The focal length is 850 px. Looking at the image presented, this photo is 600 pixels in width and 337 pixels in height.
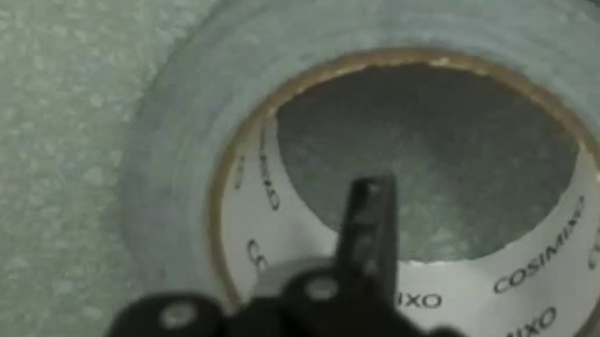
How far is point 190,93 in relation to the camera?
15.9 centimetres

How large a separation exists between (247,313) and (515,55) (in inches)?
2.33

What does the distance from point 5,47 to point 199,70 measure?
88mm

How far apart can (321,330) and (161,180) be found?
0.221 feet

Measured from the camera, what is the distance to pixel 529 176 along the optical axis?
211 mm

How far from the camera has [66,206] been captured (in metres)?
0.24

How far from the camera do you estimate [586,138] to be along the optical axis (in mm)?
142

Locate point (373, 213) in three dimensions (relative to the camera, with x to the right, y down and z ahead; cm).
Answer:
(1.3, 0.7, 14.3)

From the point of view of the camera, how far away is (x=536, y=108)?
203 millimetres

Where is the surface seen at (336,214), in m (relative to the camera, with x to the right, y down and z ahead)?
(0.010, 0.012, 0.229)

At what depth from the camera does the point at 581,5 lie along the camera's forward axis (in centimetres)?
13.5

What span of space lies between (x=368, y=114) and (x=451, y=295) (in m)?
0.05

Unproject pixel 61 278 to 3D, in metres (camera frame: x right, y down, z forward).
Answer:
(-0.066, 0.030, 0.256)

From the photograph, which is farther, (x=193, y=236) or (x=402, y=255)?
(x=402, y=255)

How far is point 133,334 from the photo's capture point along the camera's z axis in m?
0.11

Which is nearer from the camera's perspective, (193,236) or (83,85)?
(193,236)

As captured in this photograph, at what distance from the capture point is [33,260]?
0.835ft

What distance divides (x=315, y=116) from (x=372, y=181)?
2.50 inches

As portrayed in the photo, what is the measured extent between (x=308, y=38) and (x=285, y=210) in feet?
0.26

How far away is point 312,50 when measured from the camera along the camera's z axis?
147 mm
